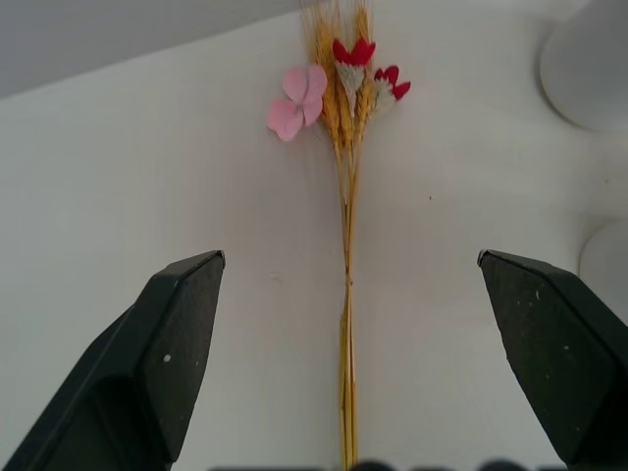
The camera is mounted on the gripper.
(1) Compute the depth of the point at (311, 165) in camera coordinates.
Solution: Approx. 24.9 cm
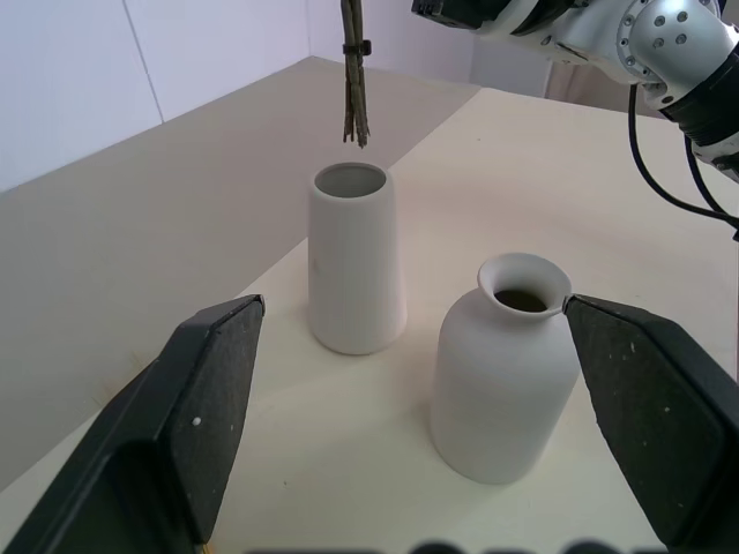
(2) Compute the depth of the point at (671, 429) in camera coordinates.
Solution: Approx. 6.8 cm
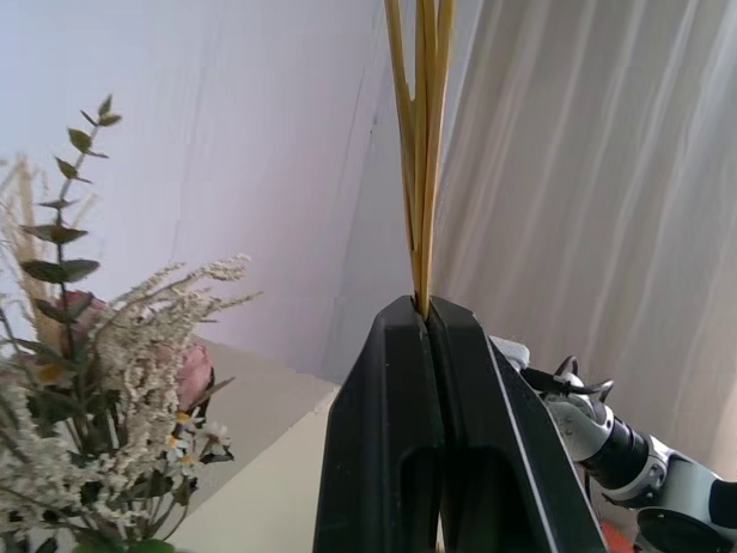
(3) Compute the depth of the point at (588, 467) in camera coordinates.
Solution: Approx. 39.6 cm
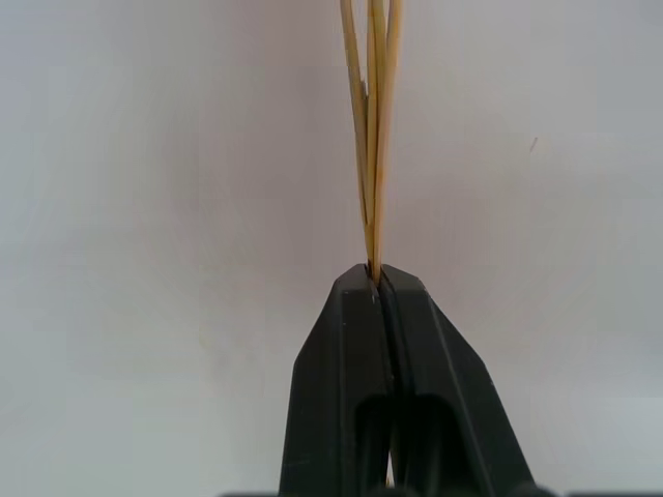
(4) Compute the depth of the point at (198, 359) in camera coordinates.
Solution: Approx. 14.7 cm
